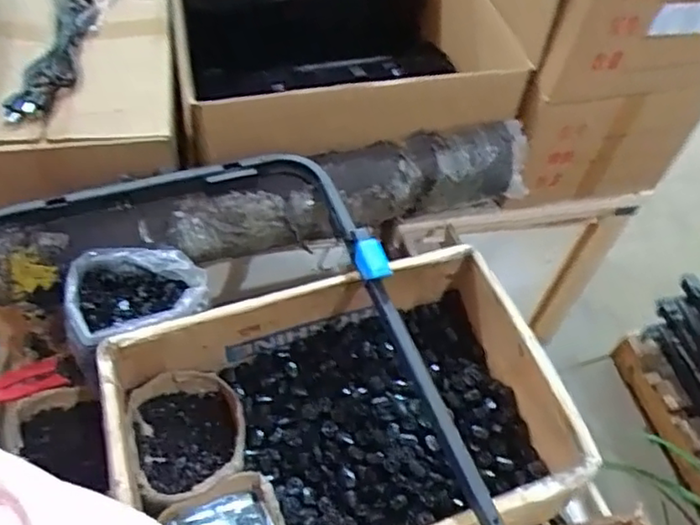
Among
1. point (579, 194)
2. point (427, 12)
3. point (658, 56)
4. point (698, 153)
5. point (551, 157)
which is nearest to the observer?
point (658, 56)

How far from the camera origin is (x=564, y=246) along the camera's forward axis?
136.8 cm

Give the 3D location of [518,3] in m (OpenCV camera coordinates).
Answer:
(0.372, -0.572, 1.417)

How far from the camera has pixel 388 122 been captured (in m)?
0.999

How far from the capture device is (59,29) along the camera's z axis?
1045 mm

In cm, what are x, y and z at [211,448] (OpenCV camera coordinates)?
(-18.1, 24.4, 84.1)

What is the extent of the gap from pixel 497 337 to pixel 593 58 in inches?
17.14

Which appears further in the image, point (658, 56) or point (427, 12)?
point (427, 12)

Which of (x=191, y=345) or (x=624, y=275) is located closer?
(x=191, y=345)

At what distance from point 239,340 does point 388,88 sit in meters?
0.436

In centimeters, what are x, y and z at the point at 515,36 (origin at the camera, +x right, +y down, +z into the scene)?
(39.4, -53.8, 152.4)

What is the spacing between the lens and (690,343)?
63.02 inches

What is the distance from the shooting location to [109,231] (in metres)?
0.874

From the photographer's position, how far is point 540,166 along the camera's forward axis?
3.571 feet

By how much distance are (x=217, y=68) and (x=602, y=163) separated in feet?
2.487

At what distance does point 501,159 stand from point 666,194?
118.8cm

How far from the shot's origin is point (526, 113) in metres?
1.022

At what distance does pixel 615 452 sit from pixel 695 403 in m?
0.266

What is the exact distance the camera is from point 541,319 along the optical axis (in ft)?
5.097

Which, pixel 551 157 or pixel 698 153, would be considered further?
pixel 698 153

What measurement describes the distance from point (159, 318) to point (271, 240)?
0.677ft

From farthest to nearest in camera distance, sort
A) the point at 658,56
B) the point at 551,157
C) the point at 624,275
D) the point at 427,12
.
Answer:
the point at 624,275, the point at 427,12, the point at 551,157, the point at 658,56

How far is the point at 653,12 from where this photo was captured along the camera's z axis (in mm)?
898
